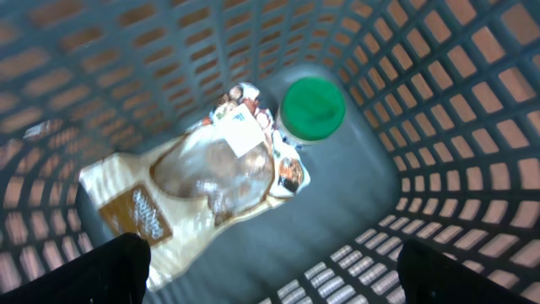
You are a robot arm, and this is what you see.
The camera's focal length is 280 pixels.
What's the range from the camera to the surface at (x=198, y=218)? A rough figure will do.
The camera sees the surface at (x=198, y=218) at a depth of 302 mm.
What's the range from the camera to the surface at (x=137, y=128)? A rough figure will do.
The camera sees the surface at (x=137, y=128) at a depth of 298 mm.
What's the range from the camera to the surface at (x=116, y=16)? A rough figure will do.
The camera sees the surface at (x=116, y=16) at a depth of 165 mm.
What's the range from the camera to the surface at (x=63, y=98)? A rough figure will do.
The camera sees the surface at (x=63, y=98) at a depth of 201 mm.
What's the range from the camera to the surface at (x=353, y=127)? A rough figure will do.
The camera sees the surface at (x=353, y=127) at a depth of 368 mm.
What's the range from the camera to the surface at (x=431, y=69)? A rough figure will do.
The camera sees the surface at (x=431, y=69) at a depth of 246 mm.
